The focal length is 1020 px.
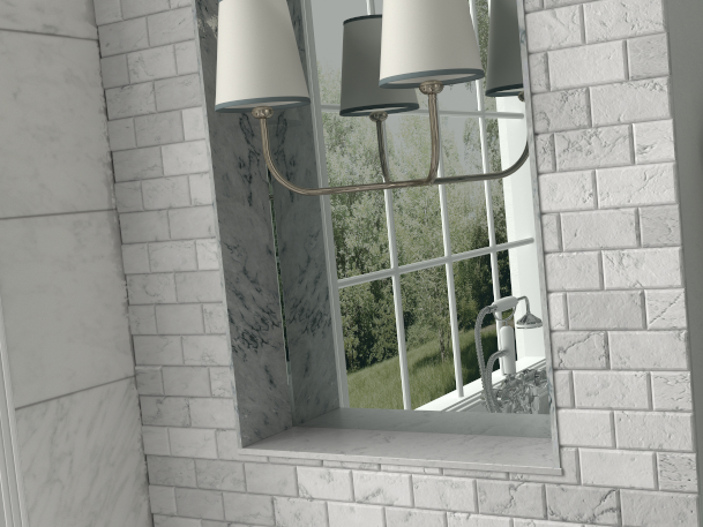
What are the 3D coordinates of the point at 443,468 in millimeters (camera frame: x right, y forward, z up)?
(170, 1871, -378)

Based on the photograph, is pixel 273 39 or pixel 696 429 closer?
pixel 696 429

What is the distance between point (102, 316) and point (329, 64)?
2.35ft

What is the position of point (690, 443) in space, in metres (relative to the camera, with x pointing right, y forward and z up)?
(0.54, 1.62, -0.29)

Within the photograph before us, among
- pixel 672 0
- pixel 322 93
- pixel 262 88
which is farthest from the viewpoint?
pixel 322 93

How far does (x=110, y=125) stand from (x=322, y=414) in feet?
2.54

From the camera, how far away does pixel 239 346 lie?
83.7 inches

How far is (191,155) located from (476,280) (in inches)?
25.1

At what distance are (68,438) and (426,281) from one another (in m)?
0.79

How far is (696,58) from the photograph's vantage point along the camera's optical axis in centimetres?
173

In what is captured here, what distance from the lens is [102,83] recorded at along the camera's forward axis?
7.28ft

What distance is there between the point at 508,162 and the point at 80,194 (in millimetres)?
892

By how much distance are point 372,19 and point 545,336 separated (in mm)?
754

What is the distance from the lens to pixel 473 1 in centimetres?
194

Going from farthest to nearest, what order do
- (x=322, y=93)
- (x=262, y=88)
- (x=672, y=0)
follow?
(x=322, y=93)
(x=262, y=88)
(x=672, y=0)

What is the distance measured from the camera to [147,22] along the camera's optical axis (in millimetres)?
2140

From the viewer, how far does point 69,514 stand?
2093mm

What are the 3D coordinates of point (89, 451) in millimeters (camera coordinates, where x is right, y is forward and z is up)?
(-544, 2144, -391)

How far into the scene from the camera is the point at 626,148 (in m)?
1.63

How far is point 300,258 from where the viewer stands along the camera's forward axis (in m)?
2.22

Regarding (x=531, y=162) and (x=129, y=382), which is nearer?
(x=531, y=162)

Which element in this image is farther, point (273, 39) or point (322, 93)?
point (322, 93)

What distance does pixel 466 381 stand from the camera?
2032mm
